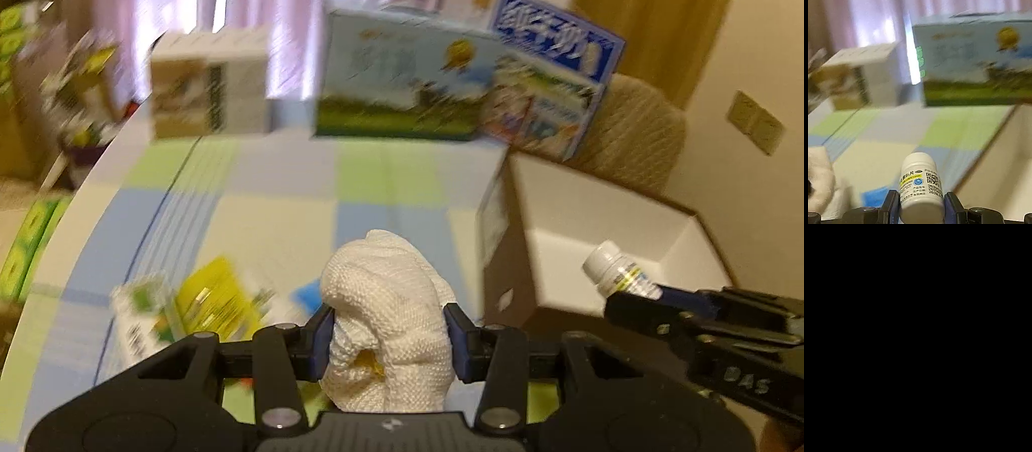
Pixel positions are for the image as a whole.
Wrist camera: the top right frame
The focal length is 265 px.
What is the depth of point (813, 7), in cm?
160.4
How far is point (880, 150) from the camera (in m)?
0.528
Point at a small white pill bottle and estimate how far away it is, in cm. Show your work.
Location: (921, 190)
Edges: (899, 191), (942, 189)
Apparent span = √((942 − 899)² + (191 − 189)²) = 43 px
Physical span ≈ 2.2 cm
Distance = focal length × physical span ÷ apparent span = 265 × 2.2 ÷ 43 = 13.6 cm
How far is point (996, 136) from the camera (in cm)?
32.5
